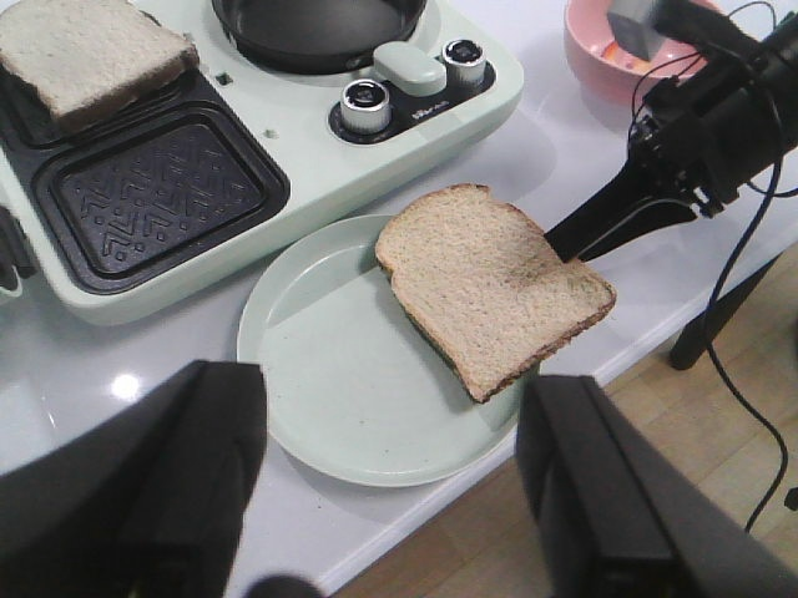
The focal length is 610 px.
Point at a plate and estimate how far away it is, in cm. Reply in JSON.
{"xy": [369, 408], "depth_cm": 36.3}
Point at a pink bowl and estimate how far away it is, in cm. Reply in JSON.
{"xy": [605, 69], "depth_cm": 46.4}
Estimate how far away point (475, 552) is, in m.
1.048
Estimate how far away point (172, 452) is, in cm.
8.7
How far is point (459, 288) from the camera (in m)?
0.382
